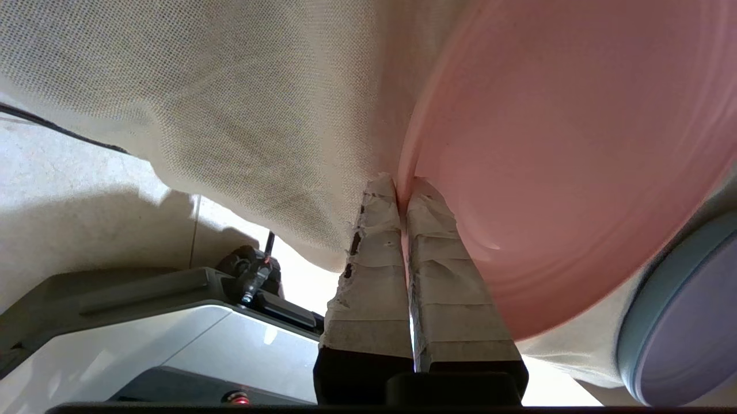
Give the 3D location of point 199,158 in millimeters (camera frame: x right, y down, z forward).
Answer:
(-59, -19, 129)

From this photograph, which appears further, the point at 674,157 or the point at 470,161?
the point at 674,157

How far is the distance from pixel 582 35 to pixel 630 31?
0.03m

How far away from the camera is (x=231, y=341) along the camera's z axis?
0.42 meters

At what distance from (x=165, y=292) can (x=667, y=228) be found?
0.44 meters

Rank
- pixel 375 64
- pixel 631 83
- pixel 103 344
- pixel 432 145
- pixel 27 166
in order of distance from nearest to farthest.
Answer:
pixel 375 64 → pixel 432 145 → pixel 631 83 → pixel 103 344 → pixel 27 166

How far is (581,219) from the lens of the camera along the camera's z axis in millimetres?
208

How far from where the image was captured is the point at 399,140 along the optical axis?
146 mm

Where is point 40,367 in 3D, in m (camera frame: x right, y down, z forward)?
(-0.319, 0.149, 0.358)

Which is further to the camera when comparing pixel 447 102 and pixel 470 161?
pixel 470 161

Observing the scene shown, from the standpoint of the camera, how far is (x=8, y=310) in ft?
1.58

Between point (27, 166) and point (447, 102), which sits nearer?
point (447, 102)

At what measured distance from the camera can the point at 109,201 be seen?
533 millimetres

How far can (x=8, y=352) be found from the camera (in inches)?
14.13

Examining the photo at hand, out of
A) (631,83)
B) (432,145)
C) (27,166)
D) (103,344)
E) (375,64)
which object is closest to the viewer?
(375,64)

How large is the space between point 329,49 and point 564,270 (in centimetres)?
17.5

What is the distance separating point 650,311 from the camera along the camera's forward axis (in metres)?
0.27

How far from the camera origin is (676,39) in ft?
0.56

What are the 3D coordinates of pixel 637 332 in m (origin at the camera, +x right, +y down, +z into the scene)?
(0.198, 0.089, 0.276)

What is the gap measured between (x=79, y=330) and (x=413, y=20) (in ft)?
1.38

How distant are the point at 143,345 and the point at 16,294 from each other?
306 millimetres

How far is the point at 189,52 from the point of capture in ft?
0.36

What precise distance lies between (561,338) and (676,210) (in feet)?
0.45
